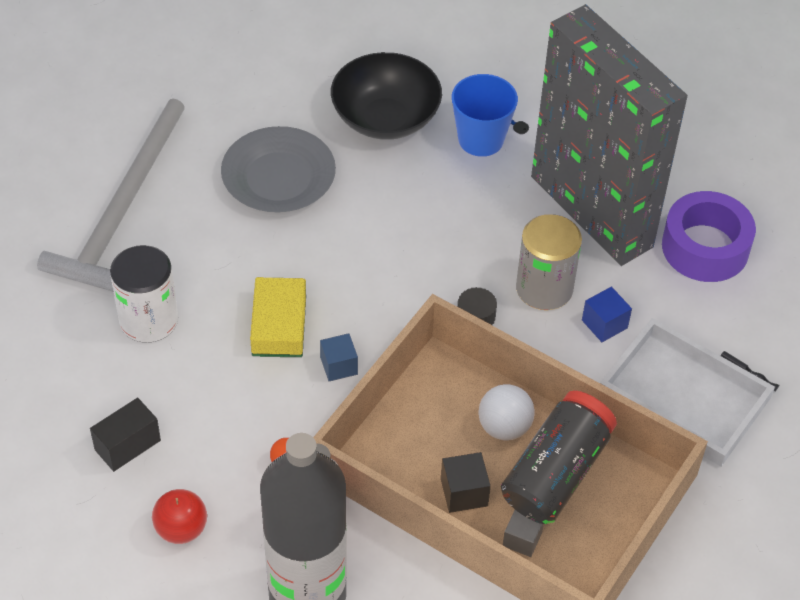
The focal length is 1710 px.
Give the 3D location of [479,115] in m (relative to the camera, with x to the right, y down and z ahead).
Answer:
(0.110, -0.255, 2.364)

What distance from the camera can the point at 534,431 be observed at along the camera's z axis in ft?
6.787

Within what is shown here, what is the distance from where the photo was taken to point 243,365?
2.121m

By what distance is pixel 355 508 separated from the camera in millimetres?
2002

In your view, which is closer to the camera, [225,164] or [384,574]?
[384,574]

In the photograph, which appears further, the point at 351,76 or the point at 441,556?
the point at 351,76

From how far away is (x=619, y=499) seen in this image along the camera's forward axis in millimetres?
2014

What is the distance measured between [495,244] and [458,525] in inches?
18.68

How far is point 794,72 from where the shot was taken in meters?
2.452

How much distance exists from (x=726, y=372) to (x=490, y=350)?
0.969ft

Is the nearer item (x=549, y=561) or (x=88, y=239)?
(x=549, y=561)

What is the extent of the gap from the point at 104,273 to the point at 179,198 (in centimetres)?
17.2

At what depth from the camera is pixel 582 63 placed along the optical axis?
2075 mm

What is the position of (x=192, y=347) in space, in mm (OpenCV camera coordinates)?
(-259, 59, 2136)

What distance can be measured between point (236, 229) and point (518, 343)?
43.2 cm

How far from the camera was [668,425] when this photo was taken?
1992mm

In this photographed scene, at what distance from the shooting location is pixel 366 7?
2513 millimetres
